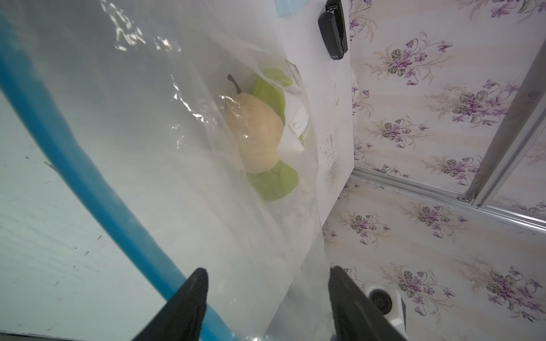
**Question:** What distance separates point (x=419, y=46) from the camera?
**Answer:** Looks like 46.3 centimeters.

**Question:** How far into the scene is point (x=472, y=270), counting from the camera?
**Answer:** The depth is 55.2 centimeters.

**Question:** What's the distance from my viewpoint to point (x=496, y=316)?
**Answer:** Approximately 48.6 centimeters.

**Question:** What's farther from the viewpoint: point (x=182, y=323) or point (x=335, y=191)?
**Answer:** The more distant is point (x=335, y=191).

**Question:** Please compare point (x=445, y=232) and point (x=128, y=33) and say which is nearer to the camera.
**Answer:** Should be point (x=128, y=33).

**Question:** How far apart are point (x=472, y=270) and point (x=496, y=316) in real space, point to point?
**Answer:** That's roughly 10.2 centimeters.

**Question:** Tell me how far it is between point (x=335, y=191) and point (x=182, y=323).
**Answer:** Approximately 69.5 centimeters.

